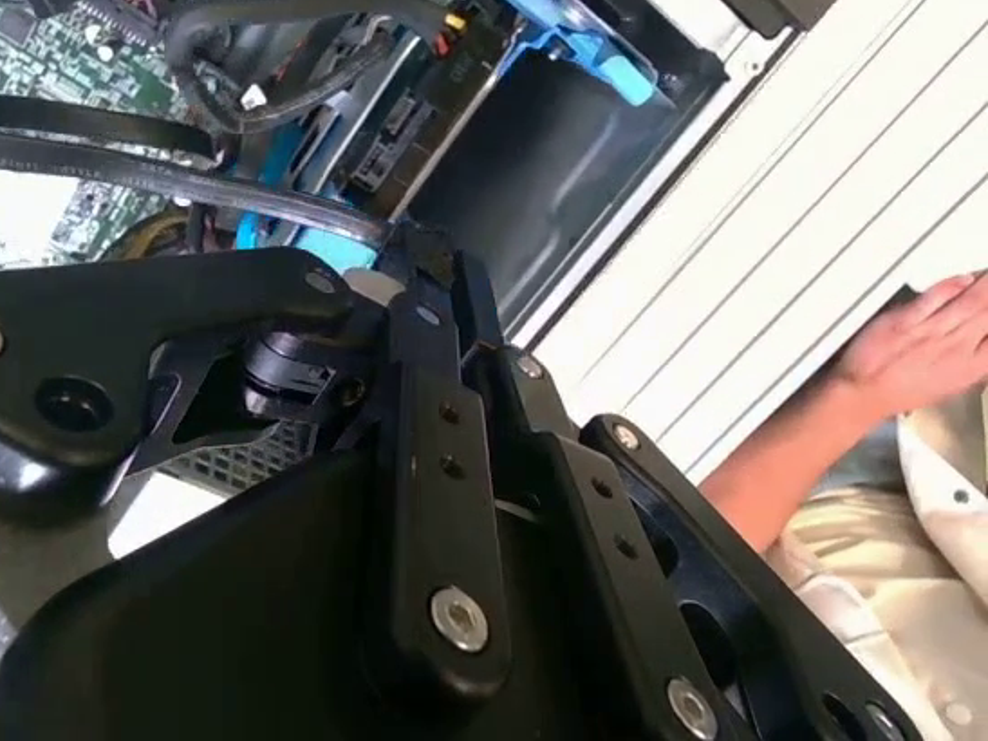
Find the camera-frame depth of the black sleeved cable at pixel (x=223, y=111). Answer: 7.0 inches
